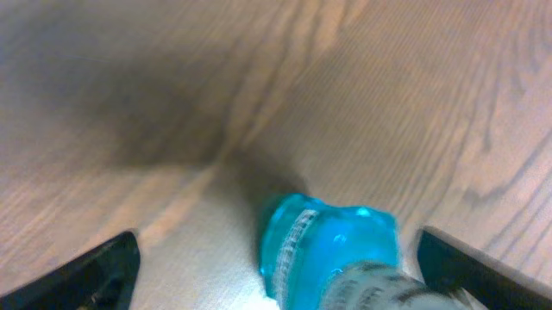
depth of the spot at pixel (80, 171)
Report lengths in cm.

22.1

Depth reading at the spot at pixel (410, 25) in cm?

28.2

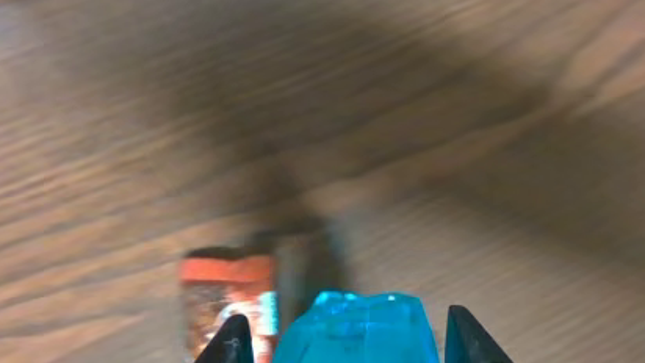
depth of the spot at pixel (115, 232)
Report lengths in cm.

26.1

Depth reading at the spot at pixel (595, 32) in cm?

29.7

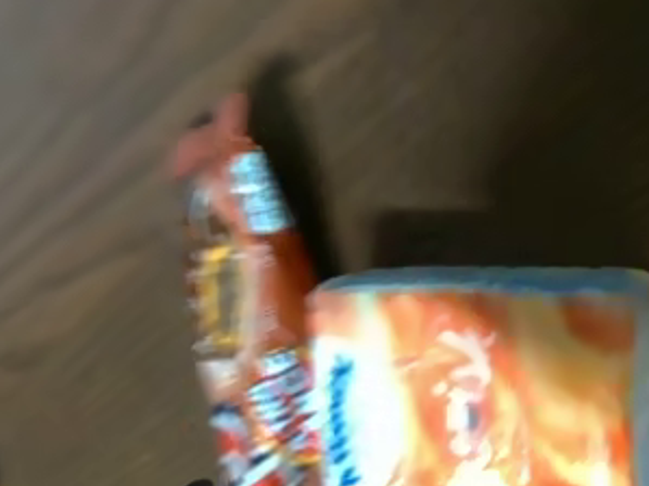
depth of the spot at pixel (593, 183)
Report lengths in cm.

14.2

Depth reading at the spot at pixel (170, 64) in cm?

22.5

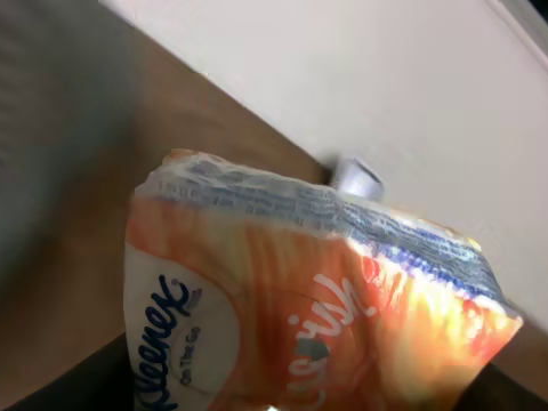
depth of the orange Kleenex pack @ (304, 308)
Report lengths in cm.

6.2

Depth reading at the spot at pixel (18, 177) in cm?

39.9

